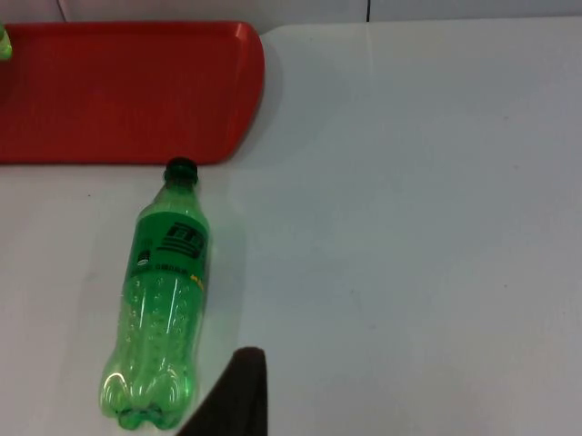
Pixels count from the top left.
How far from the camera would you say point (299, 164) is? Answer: 22.4 in
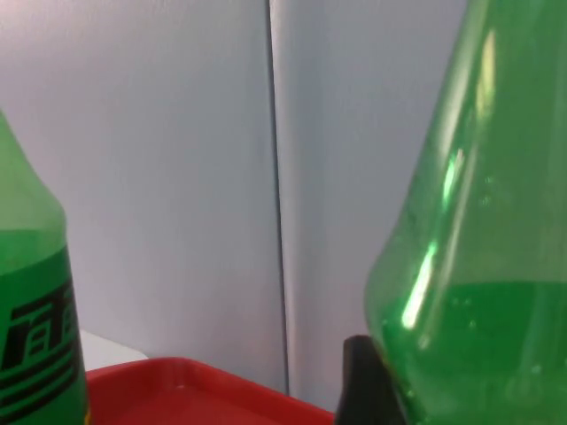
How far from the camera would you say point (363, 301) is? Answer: 11.2 in
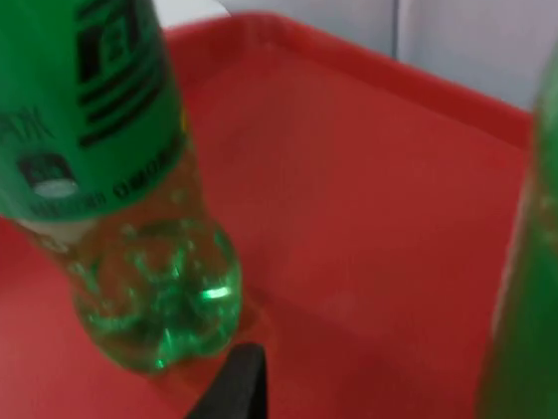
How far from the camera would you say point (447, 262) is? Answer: 10.0 in
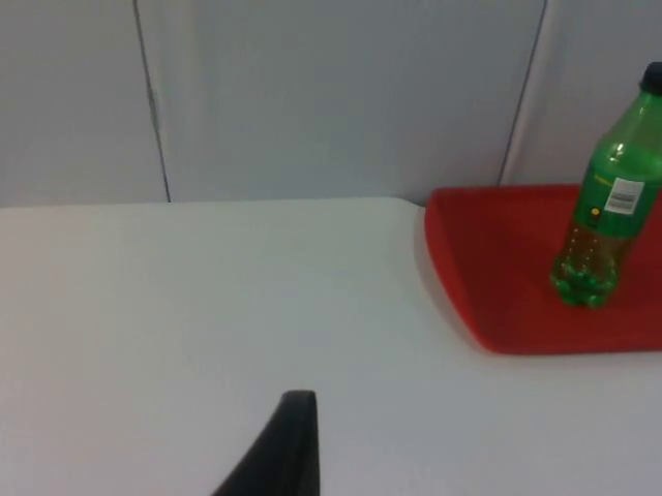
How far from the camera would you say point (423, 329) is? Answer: 24.1 in
